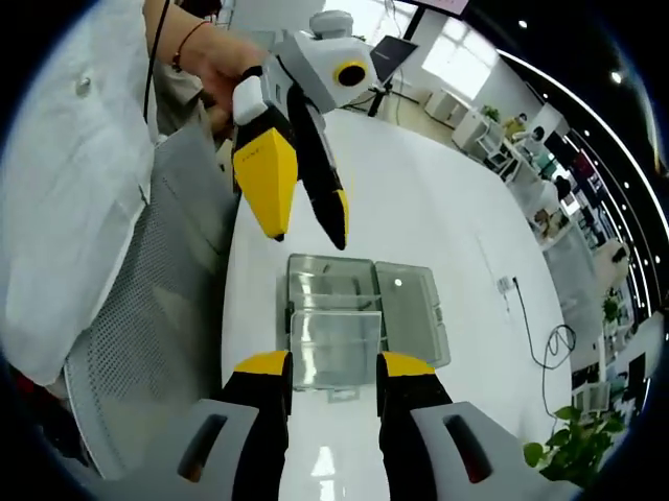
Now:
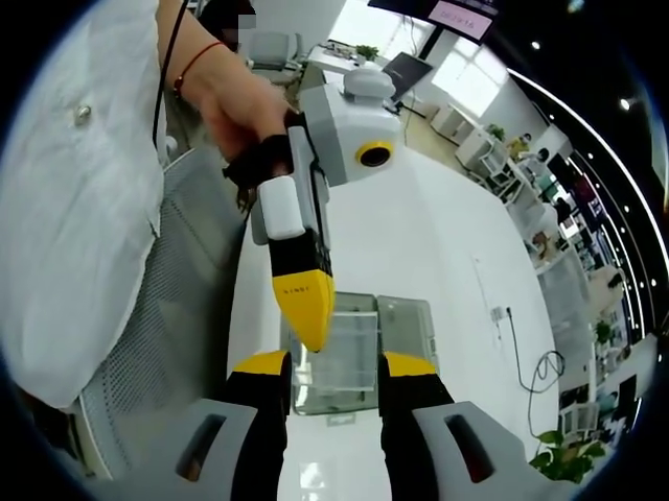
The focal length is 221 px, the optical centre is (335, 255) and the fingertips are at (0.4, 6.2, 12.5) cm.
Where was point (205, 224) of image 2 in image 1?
[200, 205]
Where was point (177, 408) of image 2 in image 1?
[177, 402]
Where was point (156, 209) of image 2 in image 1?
[146, 177]
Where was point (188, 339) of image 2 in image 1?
[183, 323]
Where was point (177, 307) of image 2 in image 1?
[170, 287]
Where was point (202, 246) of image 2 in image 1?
[196, 226]
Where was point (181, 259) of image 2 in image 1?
[174, 237]
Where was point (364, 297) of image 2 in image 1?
[361, 263]
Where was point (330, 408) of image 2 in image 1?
[332, 384]
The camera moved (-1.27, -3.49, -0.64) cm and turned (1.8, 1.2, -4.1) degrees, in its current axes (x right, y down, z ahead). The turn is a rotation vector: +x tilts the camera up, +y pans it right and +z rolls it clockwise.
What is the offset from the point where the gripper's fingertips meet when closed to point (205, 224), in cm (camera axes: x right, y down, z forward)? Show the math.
In image 1: (200, 205)
Lens distortion: too large to triangulate
Depth ≈ 26.0 cm
Right of the camera ≈ -17.5 cm
Down from the camera ≈ -4.1 cm
From the fingertips = (right, down, depth) - fingertips = (-17.5, -4.1, 26.0) - (0.4, 6.2, 12.5) = (-17.9, -10.3, 13.5) cm
Between the fingers? no
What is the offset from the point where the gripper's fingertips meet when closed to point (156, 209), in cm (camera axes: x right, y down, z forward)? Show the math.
In image 1: (146, 177)
Lens distortion: too large to triangulate
Depth ≈ 15.3 cm
Right of the camera ≈ -16.7 cm
Down from the camera ≈ -4.3 cm
From the fingertips = (right, down, depth) - fingertips = (-16.7, -4.3, 15.3) - (0.4, 6.2, 12.5) = (-17.1, -10.5, 2.8) cm
Between the fingers? no
